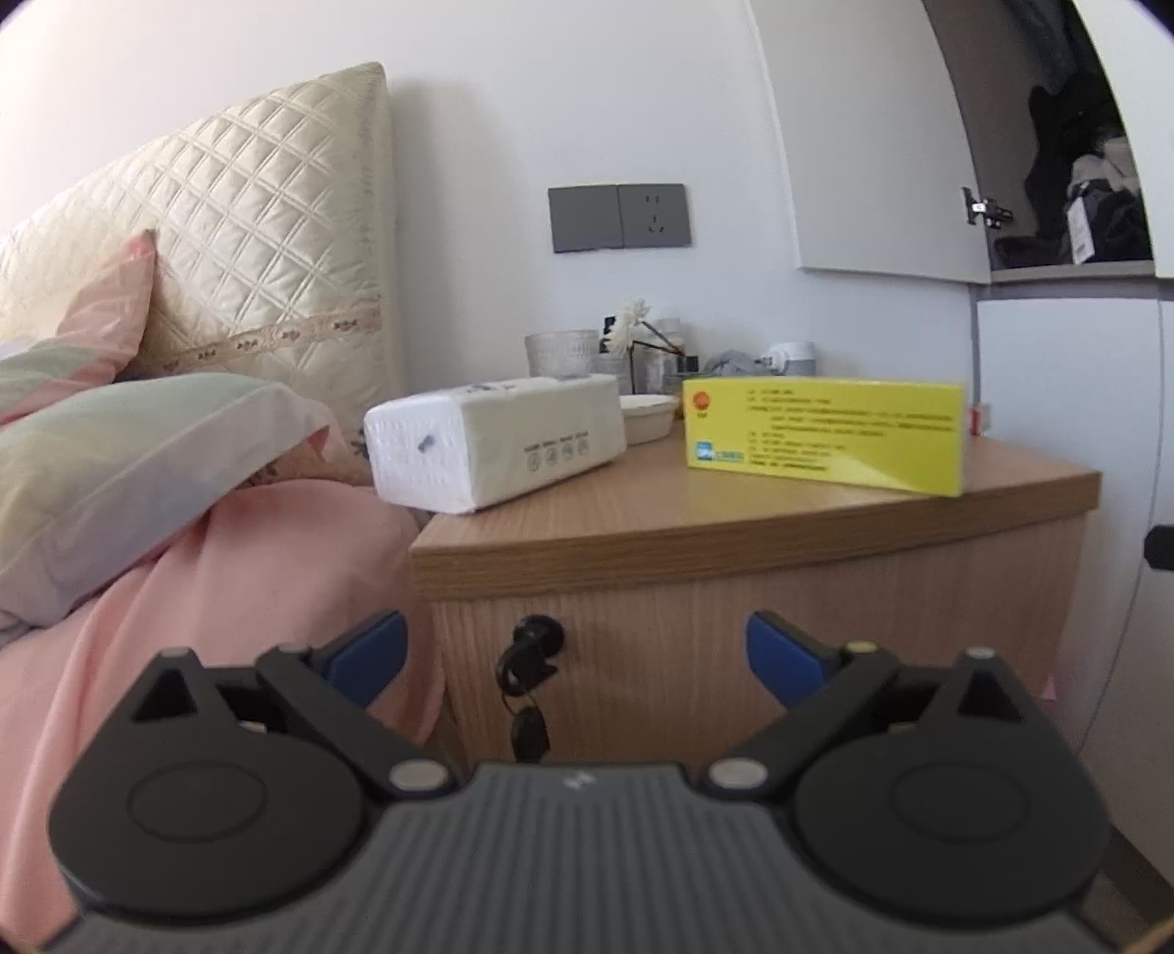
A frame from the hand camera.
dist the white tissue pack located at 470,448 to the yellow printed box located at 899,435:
19.9 cm
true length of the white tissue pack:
15.3 cm
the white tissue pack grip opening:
5.6 cm
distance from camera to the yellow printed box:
22.1 cm
